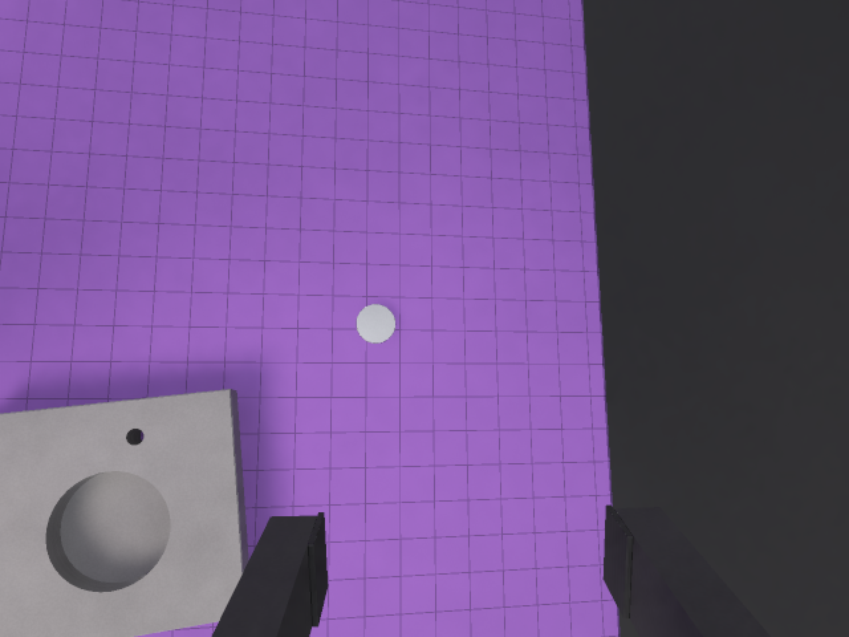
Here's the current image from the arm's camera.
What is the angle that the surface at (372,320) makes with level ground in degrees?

0

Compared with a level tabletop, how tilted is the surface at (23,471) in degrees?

0

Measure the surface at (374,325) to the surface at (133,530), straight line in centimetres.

12.9

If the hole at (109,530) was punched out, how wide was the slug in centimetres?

4.4

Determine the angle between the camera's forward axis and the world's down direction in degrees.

13

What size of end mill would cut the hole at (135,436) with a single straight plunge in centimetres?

0.7

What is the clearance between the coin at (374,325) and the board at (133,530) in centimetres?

5.9

